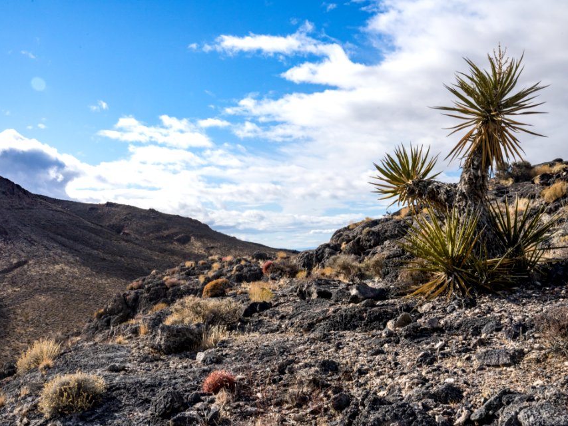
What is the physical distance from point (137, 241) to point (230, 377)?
196 feet

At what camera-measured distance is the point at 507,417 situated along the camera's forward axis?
359cm

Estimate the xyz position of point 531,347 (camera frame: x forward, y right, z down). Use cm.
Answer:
(503, 298, 162)

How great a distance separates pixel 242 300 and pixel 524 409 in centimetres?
1001

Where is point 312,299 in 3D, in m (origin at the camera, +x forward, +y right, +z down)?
(10.69, 0.73, 2.18)

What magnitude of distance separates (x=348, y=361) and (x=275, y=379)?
1.10 meters

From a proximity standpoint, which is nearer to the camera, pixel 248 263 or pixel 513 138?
pixel 513 138

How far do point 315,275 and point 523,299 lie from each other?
8533 mm

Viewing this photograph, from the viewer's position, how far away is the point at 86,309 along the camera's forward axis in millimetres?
32047

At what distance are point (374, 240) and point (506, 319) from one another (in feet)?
31.2

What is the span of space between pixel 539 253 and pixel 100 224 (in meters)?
69.2

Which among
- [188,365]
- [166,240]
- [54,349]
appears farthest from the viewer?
[166,240]

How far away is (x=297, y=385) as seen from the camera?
18.1ft

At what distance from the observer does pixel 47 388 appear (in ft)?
20.7

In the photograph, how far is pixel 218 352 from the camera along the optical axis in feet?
25.8

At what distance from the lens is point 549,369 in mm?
4414

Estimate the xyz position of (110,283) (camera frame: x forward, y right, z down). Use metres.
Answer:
(40.33, -16.28, 6.66)

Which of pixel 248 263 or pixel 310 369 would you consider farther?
pixel 248 263

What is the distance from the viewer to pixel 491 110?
26.3 feet

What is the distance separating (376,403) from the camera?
180 inches

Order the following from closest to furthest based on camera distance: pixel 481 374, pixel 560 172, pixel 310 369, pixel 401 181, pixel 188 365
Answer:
1. pixel 481 374
2. pixel 310 369
3. pixel 188 365
4. pixel 401 181
5. pixel 560 172

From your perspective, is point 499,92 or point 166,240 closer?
point 499,92

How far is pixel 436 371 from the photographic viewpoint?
16.9ft
